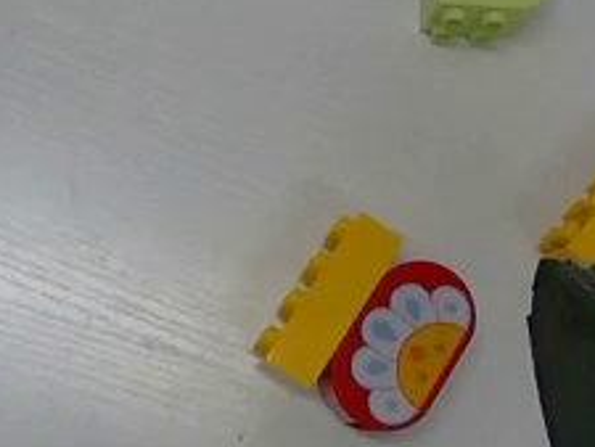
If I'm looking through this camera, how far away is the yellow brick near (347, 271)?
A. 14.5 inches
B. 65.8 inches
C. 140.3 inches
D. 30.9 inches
A.
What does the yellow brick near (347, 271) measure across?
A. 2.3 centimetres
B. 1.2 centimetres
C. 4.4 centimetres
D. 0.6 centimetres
A.
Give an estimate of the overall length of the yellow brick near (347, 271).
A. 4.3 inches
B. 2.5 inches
B.
